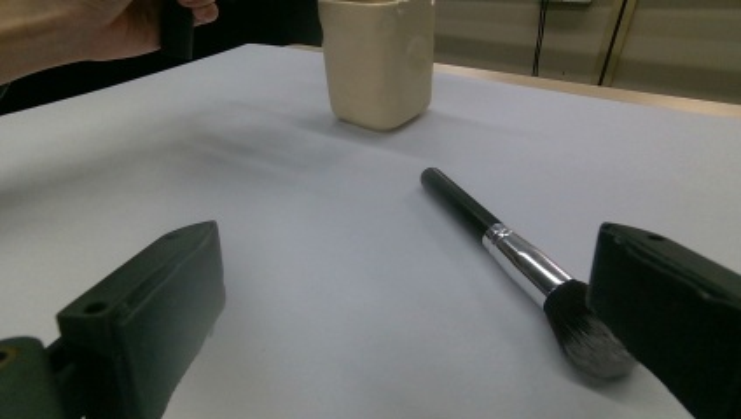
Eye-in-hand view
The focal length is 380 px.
- Is the shiny metal ferrule less broad than 0.04m?
- Yep
- How far should the shiny metal ferrule at <533, 271> move left/right, up/down and forward/back, in the camera's frame, to reach where the makeup brush at <595, 353> is?
- 0.010m to the right, 0.027m down and 0.034m back
